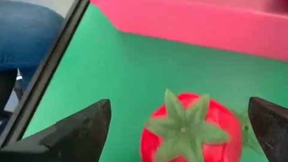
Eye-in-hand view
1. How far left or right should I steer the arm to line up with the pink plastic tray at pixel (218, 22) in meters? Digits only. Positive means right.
0.037
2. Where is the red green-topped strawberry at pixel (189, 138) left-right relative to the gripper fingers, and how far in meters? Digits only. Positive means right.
0.007
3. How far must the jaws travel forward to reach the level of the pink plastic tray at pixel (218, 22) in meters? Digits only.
0.062
